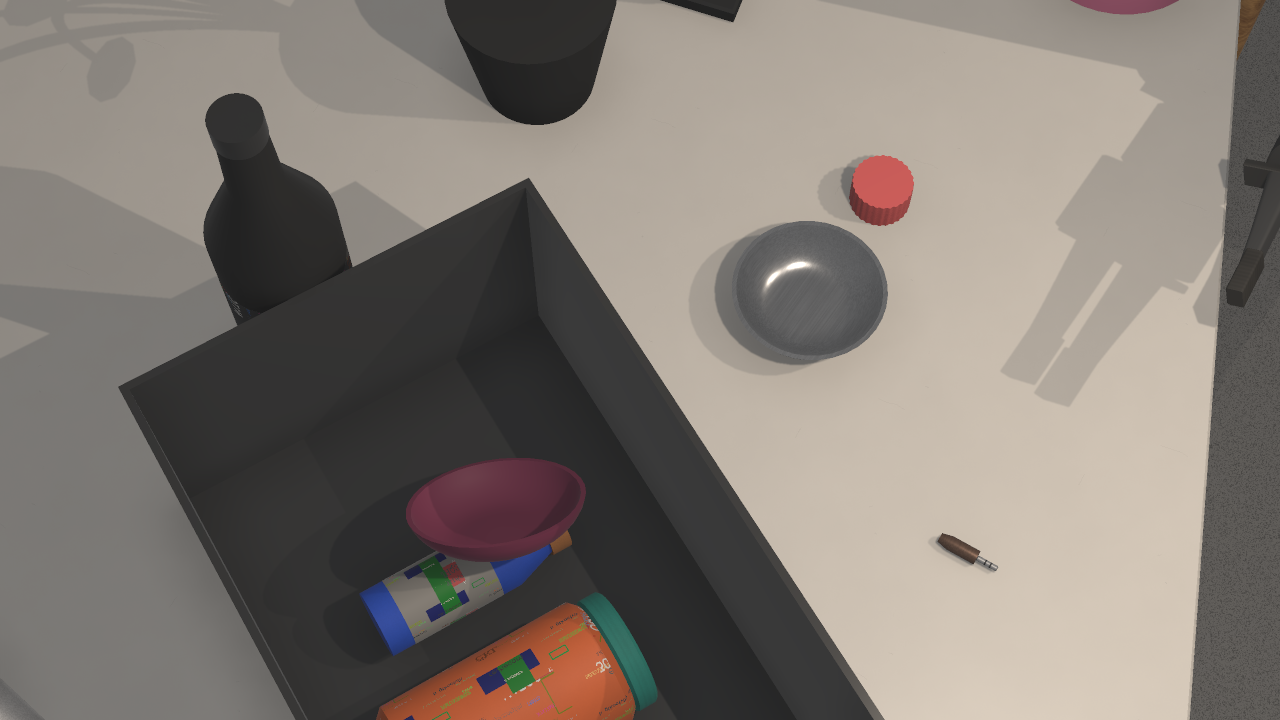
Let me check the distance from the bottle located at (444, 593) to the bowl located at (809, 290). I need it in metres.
around 0.32 m

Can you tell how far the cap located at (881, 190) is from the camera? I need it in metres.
around 1.36 m

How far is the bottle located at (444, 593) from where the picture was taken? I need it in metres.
around 1.22 m

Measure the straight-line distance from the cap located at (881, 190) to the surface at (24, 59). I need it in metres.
around 0.60 m

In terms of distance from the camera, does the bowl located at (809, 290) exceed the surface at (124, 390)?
yes

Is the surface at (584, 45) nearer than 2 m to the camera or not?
yes

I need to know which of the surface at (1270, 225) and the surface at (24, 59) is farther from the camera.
the surface at (24, 59)

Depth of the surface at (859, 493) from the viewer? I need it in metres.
around 1.29 m

